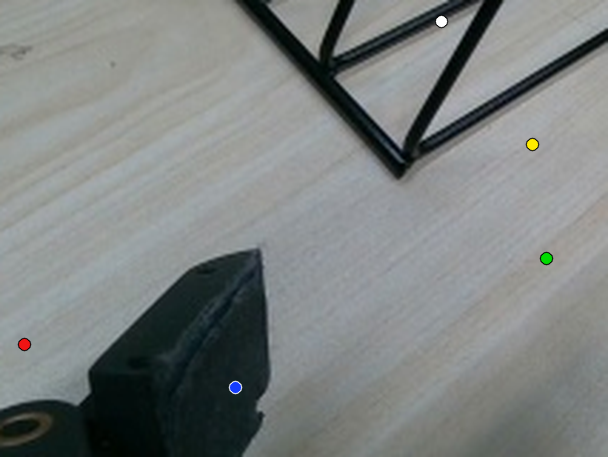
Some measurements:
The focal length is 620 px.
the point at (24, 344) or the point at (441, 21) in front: The point at (24, 344)
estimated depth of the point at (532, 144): 15.2cm
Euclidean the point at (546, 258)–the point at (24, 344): 11.1cm
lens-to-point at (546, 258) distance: 13.6cm
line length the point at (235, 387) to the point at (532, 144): 10.3cm
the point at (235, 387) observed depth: 8.7cm
